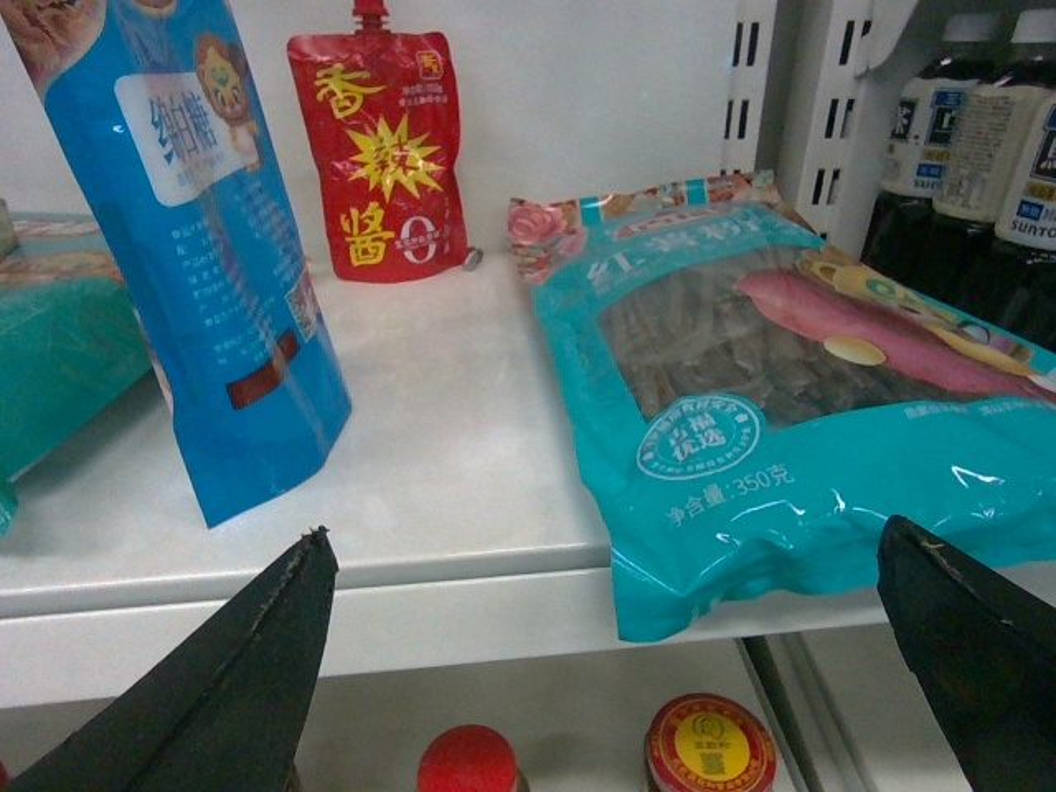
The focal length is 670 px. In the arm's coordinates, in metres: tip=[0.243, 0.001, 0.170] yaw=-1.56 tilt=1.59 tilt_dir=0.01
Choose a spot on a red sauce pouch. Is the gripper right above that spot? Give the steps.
Red sauce pouch: at (377, 157)
Going straight down, the gripper lands: below the image
Gap right in the image ≈ -0.112 m
Gap up in the image ≈ 0.369 m
Image right, in the arm's axes = (cos(yaw), sin(yaw)) = (cos(-1.56), sin(-1.56)) = (0.011, -1.000)
Image up, in the arm's axes = (-sin(yaw), cos(yaw)) = (1.000, 0.011)
Move = gap right · image right + gap up · image up = -0.112 · (0.011, -1.000) + 0.369 · (1.000, 0.011) = (0.368, 0.116) m
New position = tip + move = (0.243, 0.001) + (0.368, 0.116) = (0.611, 0.117) m
Length of the move = √(0.368² + 0.116²) = 0.386 m
Lined up (within 0.02 m)? 0.386 ≥ 0.02, so no
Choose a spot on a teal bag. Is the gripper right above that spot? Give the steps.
Teal bag: at (776, 398)
Going straight down, the gripper lands: below the image
Gap right in the image ≈ 0.071 m
Gap up in the image ≈ 0.124 m
Image right, in the arm's axes = (cos(yaw), sin(yaw)) = (cos(-1.56), sin(-1.56)) = (0.011, -1.000)
Image up, in the arm's axes = (-sin(yaw), cos(yaw)) = (1.000, 0.011)
Move = gap right · image right + gap up · image up = 0.071 · (0.011, -1.000) + 0.124 · (1.000, 0.011) = (0.125, -0.070) m
New position = tip + move = (0.243, 0.001) + (0.125, -0.070) = (0.368, -0.069) m
Length of the move = √(0.125² + (-0.070)²) = 0.143 m
Lined up (within 0.02 m)? 0.143 ≥ 0.02, so no
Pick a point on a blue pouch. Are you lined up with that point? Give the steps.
Blue pouch: at (207, 248)
Going straight down, the gripper lands: below the image
Gap right in the image ≈ -0.109 m
Gap up in the image ≈ 0.123 m
Image right, in the arm's axes = (cos(yaw), sin(yaw)) = (cos(-1.56), sin(-1.56)) = (0.011, -1.000)
Image up, in the arm's axes = (-sin(yaw), cos(yaw)) = (1.000, 0.011)
Move = gap right · image right + gap up · image up = -0.109 · (0.011, -1.000) + 0.123 · (1.000, 0.011) = (0.122, 0.110) m
New position = tip + move = (0.243, 0.001) + (0.122, 0.110) = (0.365, 0.111) m
Length of the move = √(0.122² + 0.110²) = 0.164 m
Lined up (within 0.02 m)? 0.164 ≥ 0.02, so no
